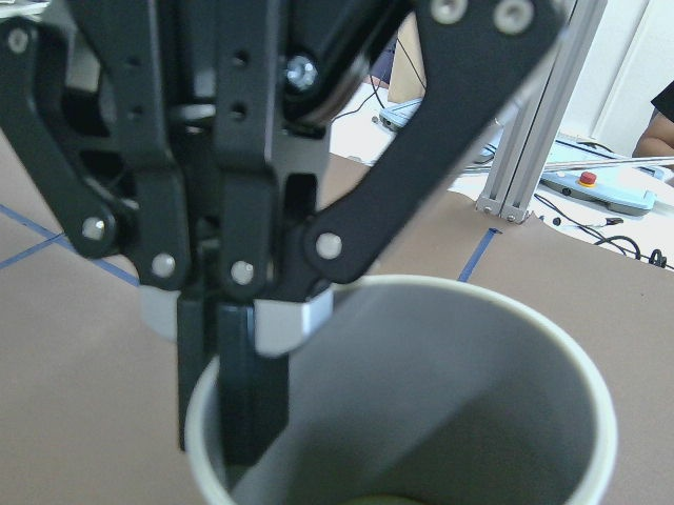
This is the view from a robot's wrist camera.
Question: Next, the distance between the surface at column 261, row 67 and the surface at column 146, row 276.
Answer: 2.2 inches

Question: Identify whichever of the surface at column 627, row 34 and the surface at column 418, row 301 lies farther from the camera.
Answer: the surface at column 627, row 34

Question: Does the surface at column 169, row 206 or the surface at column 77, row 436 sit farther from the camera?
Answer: the surface at column 77, row 436

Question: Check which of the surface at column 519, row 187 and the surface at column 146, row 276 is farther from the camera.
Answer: the surface at column 519, row 187

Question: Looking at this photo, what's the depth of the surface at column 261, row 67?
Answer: 3.4 inches

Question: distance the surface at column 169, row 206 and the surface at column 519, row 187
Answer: 23.2 inches

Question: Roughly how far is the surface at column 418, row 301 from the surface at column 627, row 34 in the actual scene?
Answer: 95.8 inches

